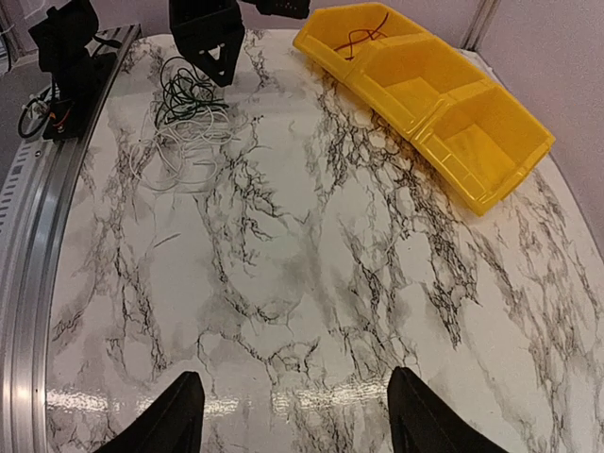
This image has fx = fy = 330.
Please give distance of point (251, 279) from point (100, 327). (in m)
About 0.147 m
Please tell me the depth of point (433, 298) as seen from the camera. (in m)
About 0.290 m
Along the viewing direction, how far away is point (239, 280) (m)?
About 0.283 m
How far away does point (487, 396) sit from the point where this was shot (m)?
About 0.243 m
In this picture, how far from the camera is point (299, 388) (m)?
About 0.241 m
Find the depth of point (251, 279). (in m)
About 0.285 m
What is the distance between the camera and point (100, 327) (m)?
About 0.246 m
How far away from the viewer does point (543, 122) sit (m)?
About 0.462 m
